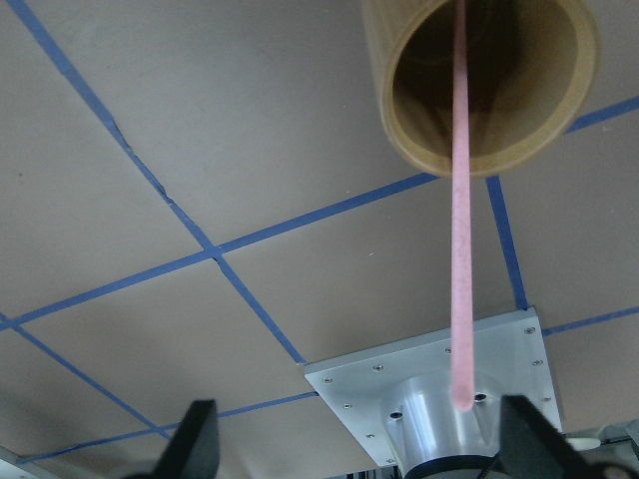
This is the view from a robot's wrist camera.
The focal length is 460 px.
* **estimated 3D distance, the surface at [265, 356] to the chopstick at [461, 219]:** 14.9 in
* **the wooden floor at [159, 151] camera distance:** no wooden floor in this image
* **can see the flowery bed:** no
